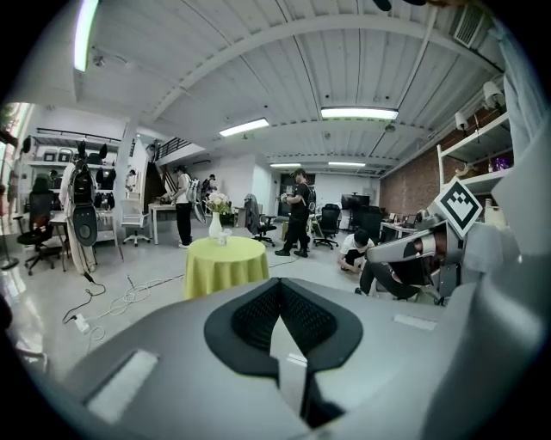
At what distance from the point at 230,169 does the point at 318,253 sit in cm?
429.5

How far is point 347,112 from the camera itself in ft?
4.959

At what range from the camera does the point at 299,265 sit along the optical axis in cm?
201.3

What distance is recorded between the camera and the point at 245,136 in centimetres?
275.9

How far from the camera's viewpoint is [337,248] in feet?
9.884

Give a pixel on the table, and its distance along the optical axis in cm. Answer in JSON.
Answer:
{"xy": [225, 265], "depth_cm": 59.5}

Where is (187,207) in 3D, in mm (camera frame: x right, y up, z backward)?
(-1691, 186, -2164)

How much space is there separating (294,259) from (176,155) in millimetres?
6230

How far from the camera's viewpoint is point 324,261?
2.227 metres

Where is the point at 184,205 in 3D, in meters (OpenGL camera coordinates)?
(-1.720, 0.216, -2.123)

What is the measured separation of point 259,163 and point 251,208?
2.854 meters

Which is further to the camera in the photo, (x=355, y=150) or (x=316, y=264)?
(x=355, y=150)

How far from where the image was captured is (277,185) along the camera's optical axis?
5.613 meters

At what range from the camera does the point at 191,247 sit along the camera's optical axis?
706 mm

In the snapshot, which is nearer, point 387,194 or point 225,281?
point 225,281

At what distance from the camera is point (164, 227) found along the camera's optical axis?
283.9 cm

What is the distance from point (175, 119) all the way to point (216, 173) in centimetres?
276.5

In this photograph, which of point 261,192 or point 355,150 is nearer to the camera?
point 355,150
